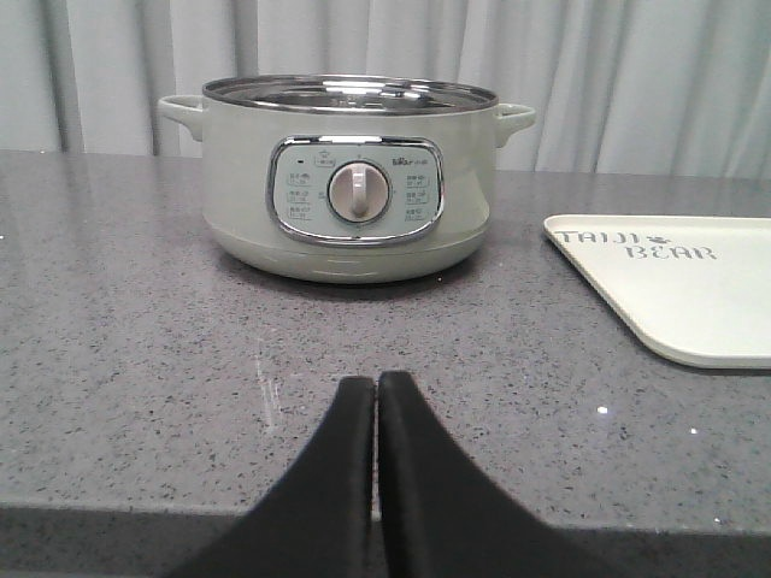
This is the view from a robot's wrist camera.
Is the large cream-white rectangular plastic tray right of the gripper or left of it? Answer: Right
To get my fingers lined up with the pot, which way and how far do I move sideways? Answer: Left 1.3 cm
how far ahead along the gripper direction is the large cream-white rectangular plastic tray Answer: 33.6 cm
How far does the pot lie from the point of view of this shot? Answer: 38.6 cm
